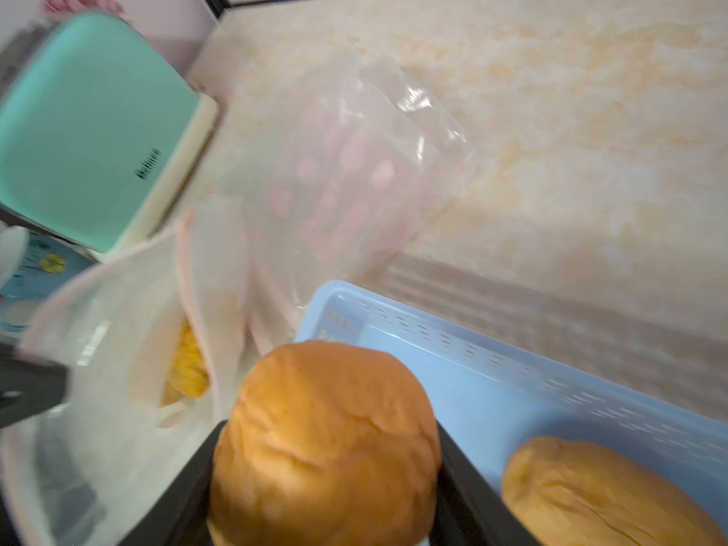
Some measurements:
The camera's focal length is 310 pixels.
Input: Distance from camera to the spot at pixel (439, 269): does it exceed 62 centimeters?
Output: no
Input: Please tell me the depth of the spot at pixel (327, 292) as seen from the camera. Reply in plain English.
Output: The photo places the spot at pixel (327, 292) at a depth of 21.3 centimeters.
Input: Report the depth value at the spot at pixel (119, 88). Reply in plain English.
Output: Seen from the camera, the spot at pixel (119, 88) lies at a depth of 32.3 centimeters.
